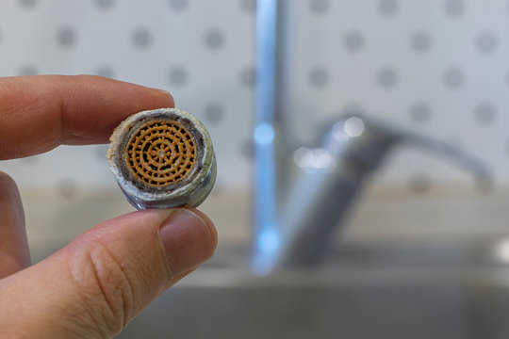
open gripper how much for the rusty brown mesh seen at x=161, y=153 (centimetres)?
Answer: 1.6 centimetres
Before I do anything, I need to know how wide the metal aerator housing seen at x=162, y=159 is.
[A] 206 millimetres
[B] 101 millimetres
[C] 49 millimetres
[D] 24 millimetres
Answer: [D] 24 millimetres
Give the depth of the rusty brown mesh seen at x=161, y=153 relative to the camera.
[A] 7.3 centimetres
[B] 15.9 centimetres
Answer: [B] 15.9 centimetres
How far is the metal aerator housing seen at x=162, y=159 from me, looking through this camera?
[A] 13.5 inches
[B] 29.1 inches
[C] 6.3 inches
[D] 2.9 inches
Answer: [C] 6.3 inches
